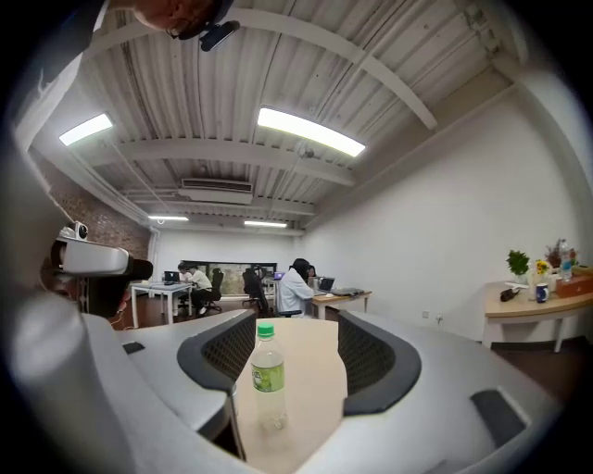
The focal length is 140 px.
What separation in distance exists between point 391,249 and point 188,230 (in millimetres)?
5862

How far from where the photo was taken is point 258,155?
6.317 feet

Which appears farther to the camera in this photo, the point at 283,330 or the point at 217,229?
the point at 217,229

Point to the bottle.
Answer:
[268,375]

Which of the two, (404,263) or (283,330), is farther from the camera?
(404,263)

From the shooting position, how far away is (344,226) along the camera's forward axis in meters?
3.013

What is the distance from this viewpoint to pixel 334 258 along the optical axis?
3307mm

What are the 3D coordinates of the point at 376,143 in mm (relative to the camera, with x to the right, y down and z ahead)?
(1289, -1587, 1866)

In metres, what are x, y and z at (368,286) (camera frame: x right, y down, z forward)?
(1.272, 0.860, 2.326)

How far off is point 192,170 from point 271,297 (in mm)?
4776

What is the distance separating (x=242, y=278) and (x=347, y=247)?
153.51 inches

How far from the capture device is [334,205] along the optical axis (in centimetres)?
323.9

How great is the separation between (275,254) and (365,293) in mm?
4091

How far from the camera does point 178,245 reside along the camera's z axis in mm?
4052

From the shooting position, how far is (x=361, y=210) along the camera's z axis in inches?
99.98

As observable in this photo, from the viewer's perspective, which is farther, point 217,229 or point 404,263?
point 217,229

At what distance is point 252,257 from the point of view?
4.980 m

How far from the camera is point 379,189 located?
2.156 m
